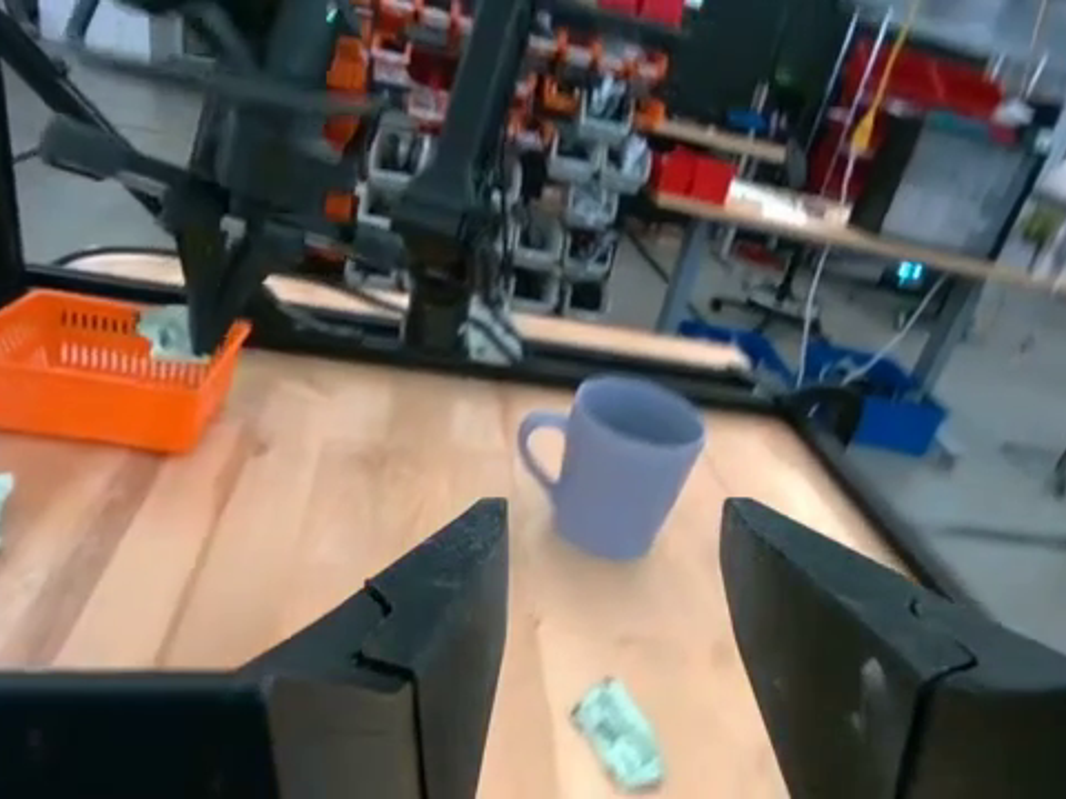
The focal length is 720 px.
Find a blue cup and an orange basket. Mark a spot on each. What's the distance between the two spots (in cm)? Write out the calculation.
Blue cup: at (651, 458), depth ~ 43.4 cm
Orange basket: at (63, 376), depth ~ 42.6 cm
Offset across the image ~ 35.6 cm
Depth offset = 43.4 - 42.6 = 0.8 cm
Total distance = sqrt(offset across the image**2 + depth offset**2) = sqrt(35.6**2 + 0.8**2) = 35.6 cm
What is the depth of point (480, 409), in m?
0.621
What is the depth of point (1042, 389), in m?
3.922
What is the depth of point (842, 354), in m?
3.018
